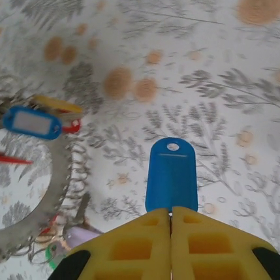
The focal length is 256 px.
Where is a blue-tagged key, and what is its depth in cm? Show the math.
Pixel: (171, 169)
Opposite edges: (148, 174), (196, 174)
Apparent size = 196 − 148 = 48 px
Real size ≈ 2.0 cm
Distance = focal length × real size / apparent size = 256 × 2.0 / 48 = 10.7 cm
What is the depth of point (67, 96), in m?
0.336
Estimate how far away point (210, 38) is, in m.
0.257
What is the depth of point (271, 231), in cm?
19.5
